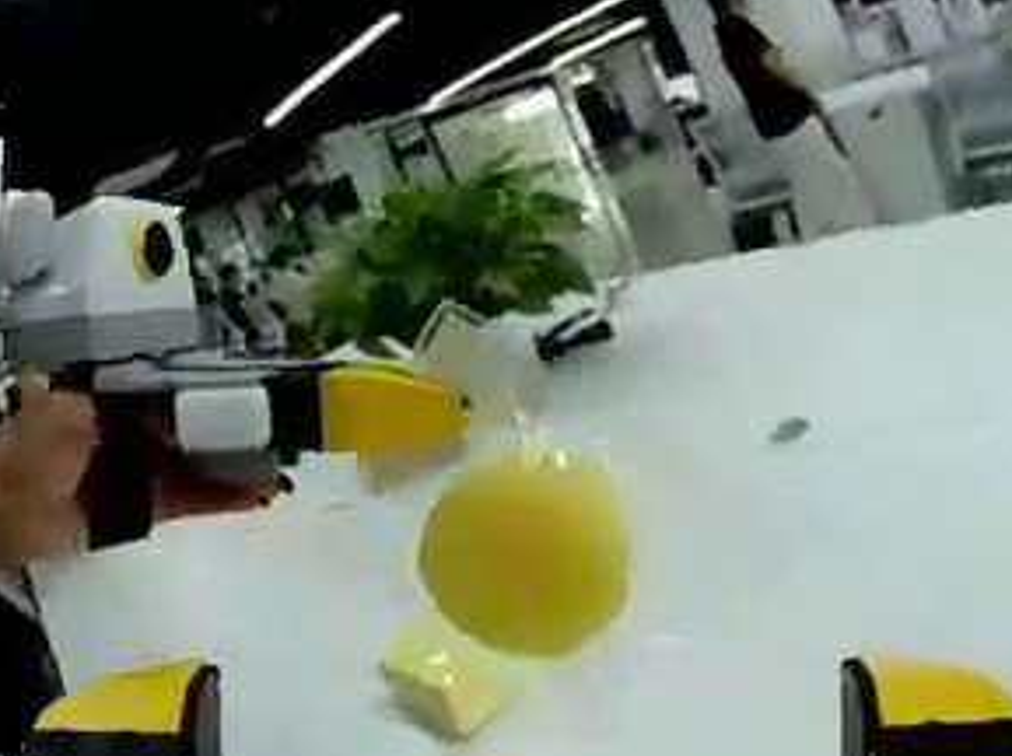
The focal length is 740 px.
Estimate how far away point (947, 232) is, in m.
0.910
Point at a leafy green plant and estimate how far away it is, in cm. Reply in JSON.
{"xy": [474, 239], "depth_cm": 89.8}
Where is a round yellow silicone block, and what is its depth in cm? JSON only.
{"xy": [520, 554], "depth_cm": 23.9}
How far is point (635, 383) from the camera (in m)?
0.896
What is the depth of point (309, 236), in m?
5.588
